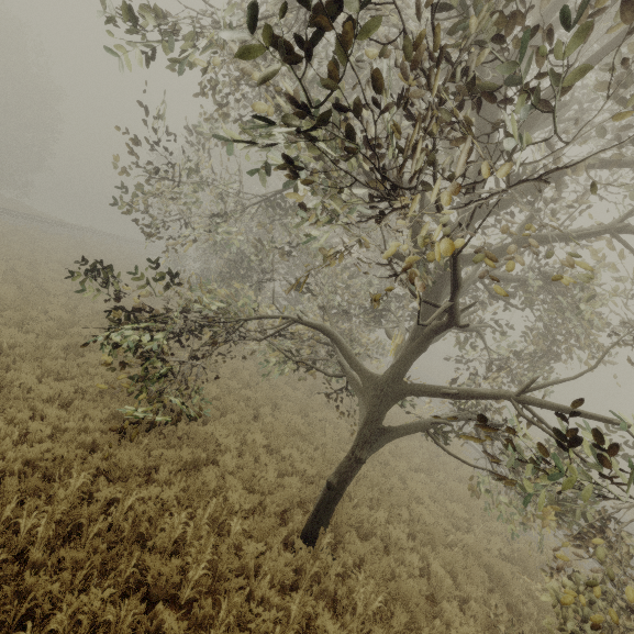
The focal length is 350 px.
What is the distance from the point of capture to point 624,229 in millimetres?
5595

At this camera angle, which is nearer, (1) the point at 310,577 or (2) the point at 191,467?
(1) the point at 310,577

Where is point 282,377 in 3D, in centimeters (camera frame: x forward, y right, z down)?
(1601, -155, 276)

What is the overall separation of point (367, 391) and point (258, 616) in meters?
3.80

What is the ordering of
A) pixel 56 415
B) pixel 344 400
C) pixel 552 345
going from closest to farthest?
pixel 56 415 → pixel 552 345 → pixel 344 400

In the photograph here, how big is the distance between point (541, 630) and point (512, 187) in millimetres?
9559

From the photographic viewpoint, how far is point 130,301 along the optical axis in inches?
679

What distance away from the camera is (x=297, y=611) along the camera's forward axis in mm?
5027

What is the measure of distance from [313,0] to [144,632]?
254 inches

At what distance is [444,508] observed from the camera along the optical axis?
10.4 metres

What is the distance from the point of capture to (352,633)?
531 cm

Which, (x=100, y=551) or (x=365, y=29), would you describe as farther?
(x=100, y=551)

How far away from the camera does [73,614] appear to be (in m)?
3.84

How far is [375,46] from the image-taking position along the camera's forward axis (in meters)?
2.53

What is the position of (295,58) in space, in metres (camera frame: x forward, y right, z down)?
(2.09, -0.13, -1.54)

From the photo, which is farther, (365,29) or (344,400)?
(344,400)

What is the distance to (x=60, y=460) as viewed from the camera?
20.1 ft

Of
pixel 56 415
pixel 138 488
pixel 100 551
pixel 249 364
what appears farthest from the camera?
pixel 249 364

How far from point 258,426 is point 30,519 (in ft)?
20.5

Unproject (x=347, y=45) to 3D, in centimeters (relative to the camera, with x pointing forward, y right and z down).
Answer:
(202, 18, -156)
